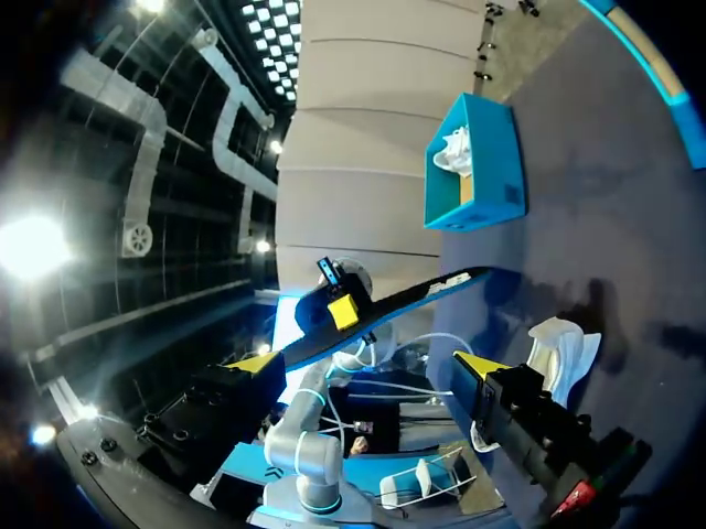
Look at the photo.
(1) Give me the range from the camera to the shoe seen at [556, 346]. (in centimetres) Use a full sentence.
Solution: The estimated depth of the shoe seen at [556, 346] from the camera is 22 cm.
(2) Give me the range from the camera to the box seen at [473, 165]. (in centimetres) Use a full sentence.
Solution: The estimated depth of the box seen at [473, 165] from the camera is 40 cm.
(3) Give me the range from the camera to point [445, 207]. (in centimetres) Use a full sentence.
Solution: The estimated depth of point [445, 207] from the camera is 77 cm.
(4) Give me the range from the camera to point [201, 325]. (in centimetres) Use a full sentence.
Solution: The estimated depth of point [201, 325] from the camera is 407 cm.
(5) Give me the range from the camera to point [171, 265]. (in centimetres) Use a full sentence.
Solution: The estimated depth of point [171, 265] from the camera is 313 cm.
